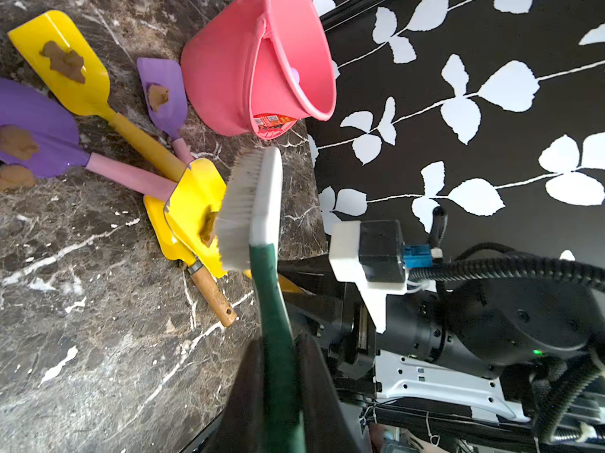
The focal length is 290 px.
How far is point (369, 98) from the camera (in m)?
0.81
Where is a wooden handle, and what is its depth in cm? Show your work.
Position in the image: (205, 283)
Edges: (197, 270), (232, 323)
Size in the image = sqrt((232 - 197)^2 + (323 - 270)^2) = 64 px
True size ≈ 7.8 cm
Distance from the camera = focal length * true size / size in the image = 290 * 7.8 / 64 = 35.3 cm
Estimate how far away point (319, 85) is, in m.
0.49
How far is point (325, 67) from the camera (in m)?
0.50
